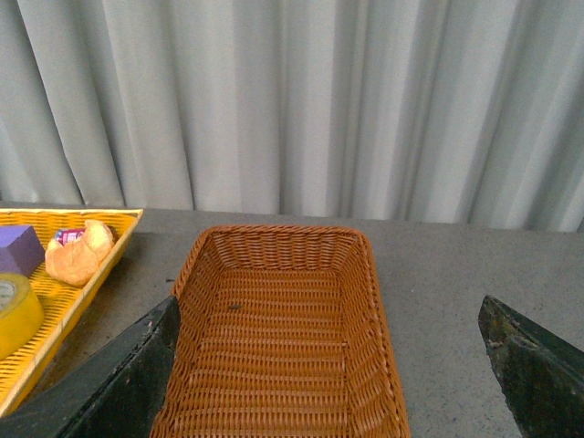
> Next: the point at column 424, row 46 or the point at column 40, row 307, which is closer to the camera? Use a full sentence.
Of the point at column 40, row 307 and the point at column 424, row 46, the one nearer the lens is the point at column 40, row 307.
> Depth estimate for the point at column 424, row 38, please. I need it in cm. Use a full sentence.
The distance from the camera to the point at column 424, row 38 is 55.8 cm.
> How far from the camera would you say the point at column 33, row 267 is (cm)? Use a full sentence.
From where the picture was taken, the point at column 33, row 267 is about 53.8 cm away.
> camera to the point at column 313, row 91 distance pls
I need it in cm. Use a full sentence.
The estimated depth of the point at column 313, row 91 from the camera is 59.8 cm.
> how far apart the point at column 40, row 307 and the point at column 466, row 54
I need it in cm. Use a full sentence.
From the point at column 40, row 307 to the point at column 466, row 54 it is 70.4 cm.
> Please give distance of the point at column 33, row 267 from the point at column 424, row 46. I need it in cm. Use a full sentence.
The point at column 424, row 46 lies at a distance from the point at column 33, row 267 of about 68.9 cm.
> Estimate how far from the lens the point at column 410, row 46 is. I need it in cm. Use a full sentence.
Judging by eye, the point at column 410, row 46 is 55.1 cm from the camera.
> Tell me how far into the scene the point at column 466, row 54 sits, measured from the camera. I need it in cm. Use a full sentence.
From where the picture was taken, the point at column 466, row 54 is about 56.0 cm away.
